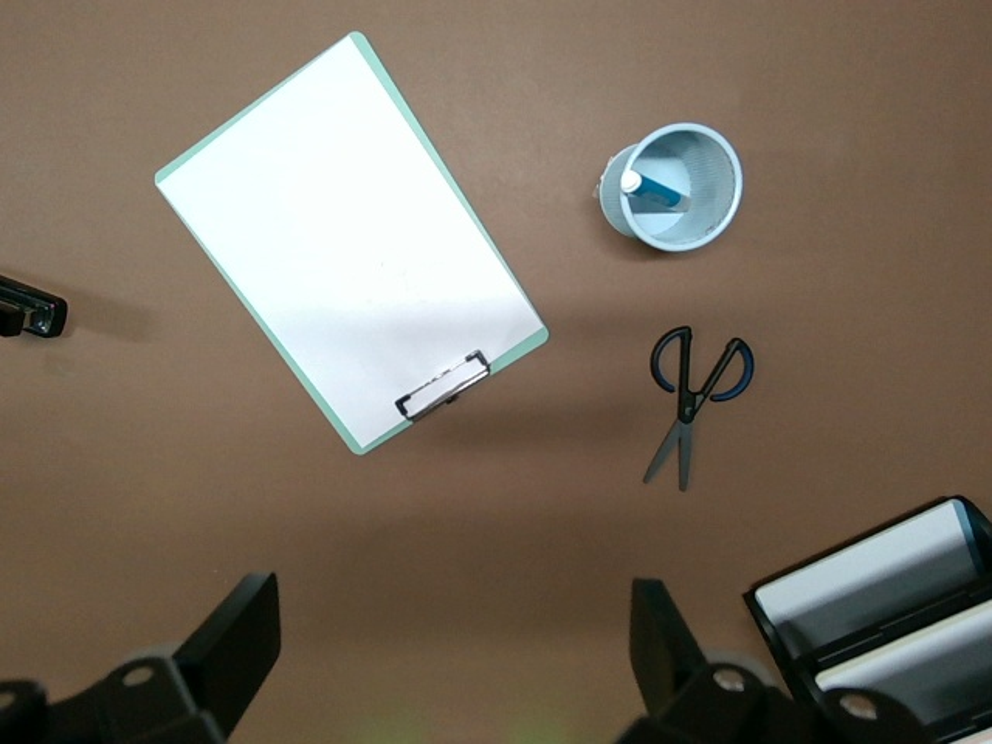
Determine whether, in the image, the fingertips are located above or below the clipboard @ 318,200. below
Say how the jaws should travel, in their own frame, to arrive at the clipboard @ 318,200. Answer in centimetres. left by 14.5, up by 17.0, forward by 38.7
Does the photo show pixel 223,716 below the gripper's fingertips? yes
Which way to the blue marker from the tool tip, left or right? right
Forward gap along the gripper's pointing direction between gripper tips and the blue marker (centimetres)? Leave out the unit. 27.2
